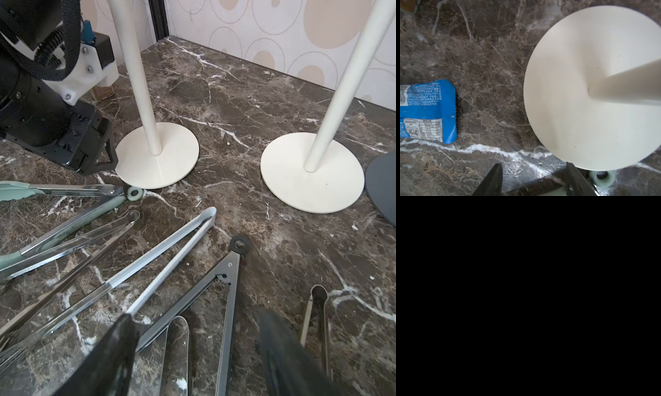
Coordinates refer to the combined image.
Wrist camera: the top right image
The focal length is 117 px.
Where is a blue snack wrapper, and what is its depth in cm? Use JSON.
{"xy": [422, 112], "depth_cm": 11.8}
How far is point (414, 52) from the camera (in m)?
0.129
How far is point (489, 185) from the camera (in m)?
0.070
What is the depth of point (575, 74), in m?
0.109
